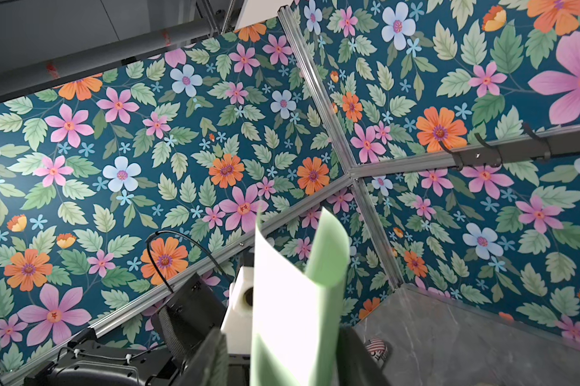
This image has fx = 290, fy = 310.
Where is the paper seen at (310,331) left-right relative to the gripper fingers, and how far, in inches?
0.4 in right
you need to point at the paper - up or down in your camera picture?
(A) up
(B) down
(A)
How far is the paper from me, looking through this camera?
(A) 10.0 in
(B) 18.4 in
(C) 3.0 in
(D) 5.5 in
(C)
